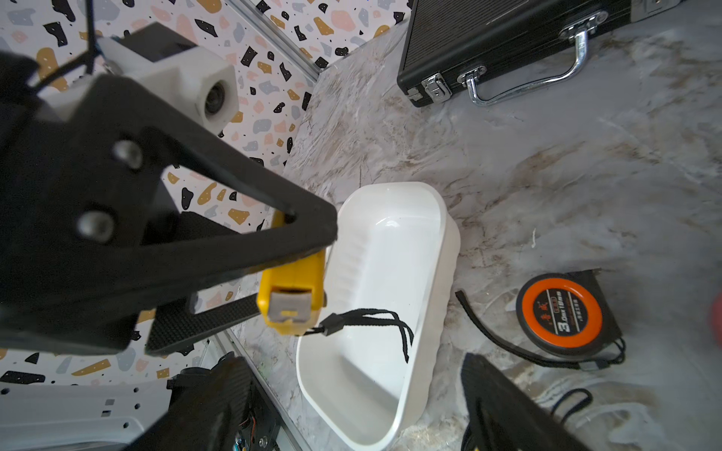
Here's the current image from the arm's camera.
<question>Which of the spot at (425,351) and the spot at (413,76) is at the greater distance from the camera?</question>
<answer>the spot at (413,76)</answer>
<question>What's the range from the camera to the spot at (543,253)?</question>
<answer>22.8 cm</answer>
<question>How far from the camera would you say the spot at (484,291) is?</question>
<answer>25.1 cm</answer>
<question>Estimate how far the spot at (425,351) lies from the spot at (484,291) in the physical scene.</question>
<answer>8.2 cm</answer>
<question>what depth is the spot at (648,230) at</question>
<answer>18.7 cm</answer>
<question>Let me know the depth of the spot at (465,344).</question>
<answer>24.8 cm</answer>
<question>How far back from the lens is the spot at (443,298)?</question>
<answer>25.0 cm</answer>
